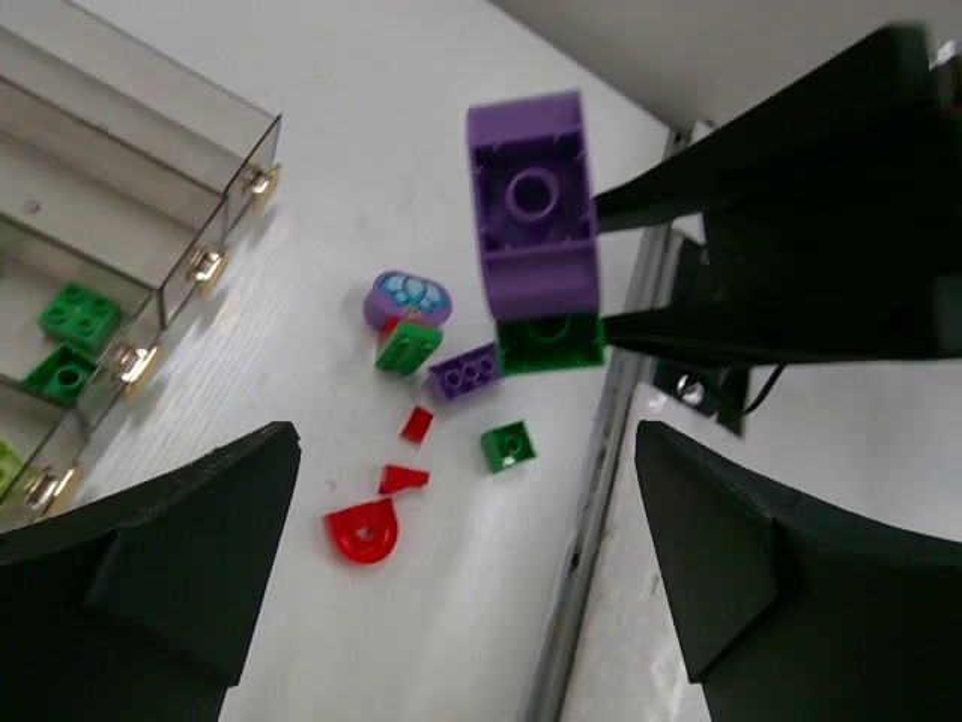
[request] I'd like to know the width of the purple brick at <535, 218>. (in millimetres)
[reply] Roughly 31 mm
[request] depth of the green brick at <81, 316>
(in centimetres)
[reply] Roughly 35.4 cm
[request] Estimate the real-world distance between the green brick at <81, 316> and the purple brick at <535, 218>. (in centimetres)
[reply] Roughly 32.6 cm
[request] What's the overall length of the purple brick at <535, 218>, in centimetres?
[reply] Roughly 5.8 cm
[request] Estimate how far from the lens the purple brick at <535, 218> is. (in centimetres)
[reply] Roughly 15.5 cm
